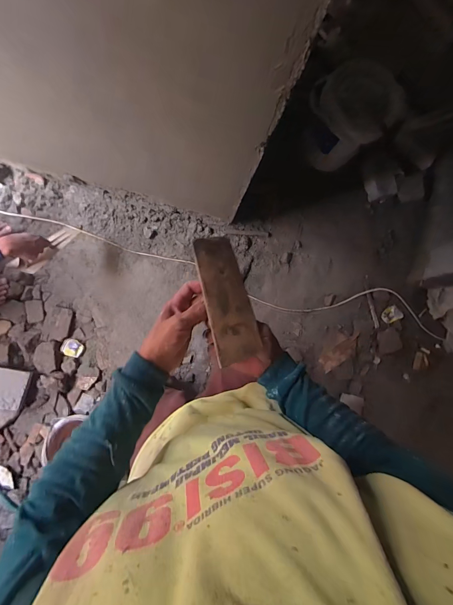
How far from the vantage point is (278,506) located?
231mm

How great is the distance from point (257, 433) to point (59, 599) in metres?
0.21

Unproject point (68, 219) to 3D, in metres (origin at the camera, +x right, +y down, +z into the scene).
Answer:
(-0.745, -0.394, 1.400)

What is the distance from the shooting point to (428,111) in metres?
1.27

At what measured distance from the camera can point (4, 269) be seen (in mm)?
1340

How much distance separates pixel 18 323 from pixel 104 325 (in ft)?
1.24

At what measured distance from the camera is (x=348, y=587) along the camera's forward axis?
6.76 inches

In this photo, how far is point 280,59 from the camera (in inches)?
20.42

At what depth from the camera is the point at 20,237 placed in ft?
3.27

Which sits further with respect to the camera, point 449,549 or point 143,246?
point 143,246

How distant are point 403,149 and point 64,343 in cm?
184.5

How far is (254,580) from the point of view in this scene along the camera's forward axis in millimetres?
189

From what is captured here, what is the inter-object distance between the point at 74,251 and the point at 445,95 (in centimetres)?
173.2

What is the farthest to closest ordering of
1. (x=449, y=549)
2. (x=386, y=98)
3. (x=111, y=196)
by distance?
(x=111, y=196) > (x=386, y=98) > (x=449, y=549)

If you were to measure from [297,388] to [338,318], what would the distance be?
1.12 metres

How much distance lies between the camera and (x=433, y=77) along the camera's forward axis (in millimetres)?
1236

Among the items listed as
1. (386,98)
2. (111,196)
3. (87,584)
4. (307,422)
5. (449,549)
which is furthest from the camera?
(111,196)

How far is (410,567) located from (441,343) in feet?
5.62

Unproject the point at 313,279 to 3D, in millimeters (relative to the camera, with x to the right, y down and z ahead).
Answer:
(440, -116, 1494)

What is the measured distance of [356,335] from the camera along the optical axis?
1.47 meters

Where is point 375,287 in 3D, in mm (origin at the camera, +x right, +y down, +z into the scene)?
(766, -77, 1524)

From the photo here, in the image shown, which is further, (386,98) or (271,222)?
(271,222)

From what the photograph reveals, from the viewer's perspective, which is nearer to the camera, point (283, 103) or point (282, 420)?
point (282, 420)
